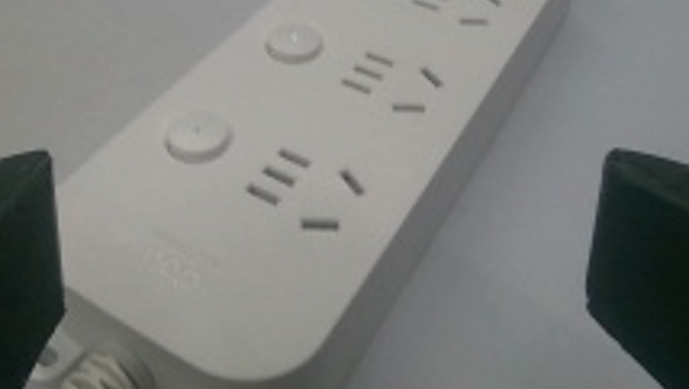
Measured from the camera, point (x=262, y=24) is 0.187 metres away.
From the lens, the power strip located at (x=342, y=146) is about 0.158 metres away.
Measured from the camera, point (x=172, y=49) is 0.228 metres away.
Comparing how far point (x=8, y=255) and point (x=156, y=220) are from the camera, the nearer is point (x=8, y=255).
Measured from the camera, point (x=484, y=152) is 0.205 metres away.
